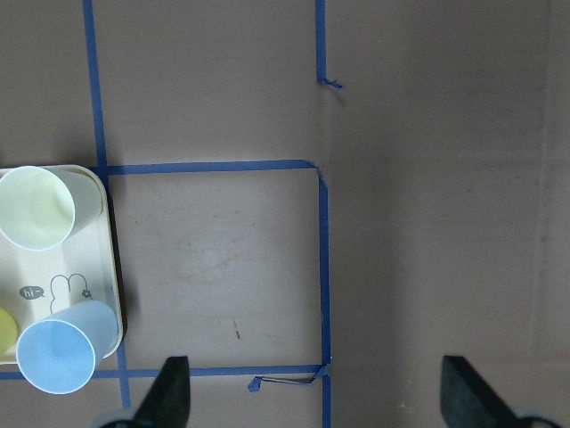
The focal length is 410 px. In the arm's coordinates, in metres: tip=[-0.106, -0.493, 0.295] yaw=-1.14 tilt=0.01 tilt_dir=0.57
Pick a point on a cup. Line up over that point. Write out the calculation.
Cup: at (60, 351)
Going straight down, the gripper lands at: (300, 238)
Gap right in the image ≈ -0.262 m
Gap up in the image ≈ -0.113 m
Image right, in the arm's axes = (cos(yaw), sin(yaw)) = (cos(-1.14), sin(-1.14)) = (0.418, -0.909)
Image up, in the arm's axes = (-sin(yaw), cos(yaw)) = (0.909, 0.418)
Move = gap right × image right + gap up × image up = -0.262 × (0.418, -0.909) + (-0.113) × (0.909, 0.418) = (-0.212, 0.191) m
Goal = tip + move = (-0.106, -0.493) + (-0.212, 0.191) = (-0.318, -0.302) m
Length of the move = √((-0.212)² + 0.191²) = 0.285 m
Lined up already (within 0.02 m)? 0.285 ≥ 0.02, so no
